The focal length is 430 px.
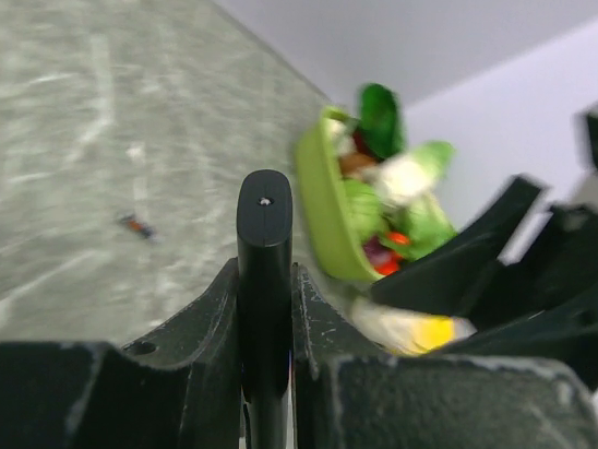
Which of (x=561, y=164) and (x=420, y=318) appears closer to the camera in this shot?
(x=420, y=318)

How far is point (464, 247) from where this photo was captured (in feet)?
0.835

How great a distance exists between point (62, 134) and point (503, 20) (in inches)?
29.95

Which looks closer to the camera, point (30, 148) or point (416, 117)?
point (30, 148)

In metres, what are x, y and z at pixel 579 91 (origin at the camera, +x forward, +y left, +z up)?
(0.778, -0.511, 0.242)

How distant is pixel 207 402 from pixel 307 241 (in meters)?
0.551

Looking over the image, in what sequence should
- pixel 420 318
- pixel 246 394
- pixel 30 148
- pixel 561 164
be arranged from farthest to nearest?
pixel 561 164, pixel 420 318, pixel 30 148, pixel 246 394

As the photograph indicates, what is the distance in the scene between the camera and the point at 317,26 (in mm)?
728

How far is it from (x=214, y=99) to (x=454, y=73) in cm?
56.8

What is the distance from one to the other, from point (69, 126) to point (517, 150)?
30.35 inches

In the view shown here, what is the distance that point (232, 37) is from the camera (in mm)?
632

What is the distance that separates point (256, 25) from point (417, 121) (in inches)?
16.70

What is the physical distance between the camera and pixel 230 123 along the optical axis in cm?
55.4

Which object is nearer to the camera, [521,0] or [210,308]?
[210,308]

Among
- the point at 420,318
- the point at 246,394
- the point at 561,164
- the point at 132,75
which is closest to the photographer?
the point at 246,394

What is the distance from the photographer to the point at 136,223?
37.4 centimetres

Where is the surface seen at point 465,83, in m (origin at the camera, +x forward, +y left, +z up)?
(0.903, -0.351, 0.298)

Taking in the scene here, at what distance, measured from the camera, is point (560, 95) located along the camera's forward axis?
0.795m

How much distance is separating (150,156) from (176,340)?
1.215 ft

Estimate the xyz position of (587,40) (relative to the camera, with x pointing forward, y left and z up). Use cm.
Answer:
(78.7, -53.2, 33.8)

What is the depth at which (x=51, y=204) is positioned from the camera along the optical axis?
317 mm

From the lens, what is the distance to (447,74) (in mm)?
882

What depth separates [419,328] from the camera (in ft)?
2.147
